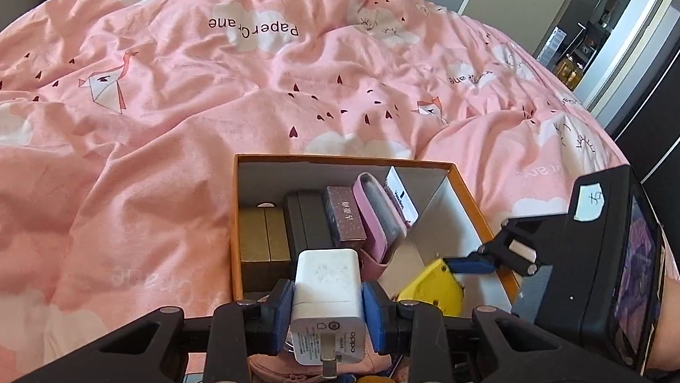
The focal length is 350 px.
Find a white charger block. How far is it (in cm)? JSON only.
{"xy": [327, 295], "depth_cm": 13.3}
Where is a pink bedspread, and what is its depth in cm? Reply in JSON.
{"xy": [187, 87], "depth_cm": 41.4}
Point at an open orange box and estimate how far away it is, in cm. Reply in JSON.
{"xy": [465, 198], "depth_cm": 31.4}
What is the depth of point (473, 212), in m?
0.303
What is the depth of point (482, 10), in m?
1.826
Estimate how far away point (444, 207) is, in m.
0.346
